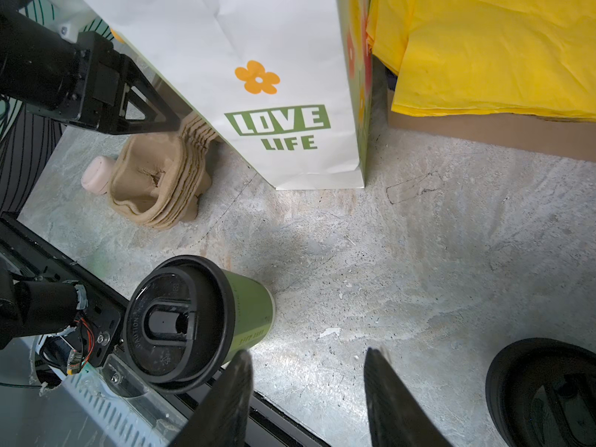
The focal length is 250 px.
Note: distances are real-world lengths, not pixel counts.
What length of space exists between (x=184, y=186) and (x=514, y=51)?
33.7 centimetres

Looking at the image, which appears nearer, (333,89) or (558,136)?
(333,89)

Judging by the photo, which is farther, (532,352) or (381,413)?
(532,352)

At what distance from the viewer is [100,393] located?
0.328 m

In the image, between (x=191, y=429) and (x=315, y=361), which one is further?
(x=315, y=361)

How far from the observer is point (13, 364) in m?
0.399

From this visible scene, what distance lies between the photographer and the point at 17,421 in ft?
1.206

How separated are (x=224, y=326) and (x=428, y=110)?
0.215m

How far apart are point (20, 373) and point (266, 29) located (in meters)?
0.561

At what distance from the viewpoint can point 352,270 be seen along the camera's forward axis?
26.0 centimetres

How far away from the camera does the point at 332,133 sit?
183 mm

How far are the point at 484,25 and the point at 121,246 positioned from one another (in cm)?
49.6

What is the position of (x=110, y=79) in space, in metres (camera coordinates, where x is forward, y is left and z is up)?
(0.209, 0.153, 0.110)

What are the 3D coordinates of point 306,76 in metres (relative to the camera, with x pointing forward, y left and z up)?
(0.139, -0.005, 0.077)

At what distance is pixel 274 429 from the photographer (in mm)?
251

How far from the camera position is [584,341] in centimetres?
18.7

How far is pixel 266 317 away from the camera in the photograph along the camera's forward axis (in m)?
0.246
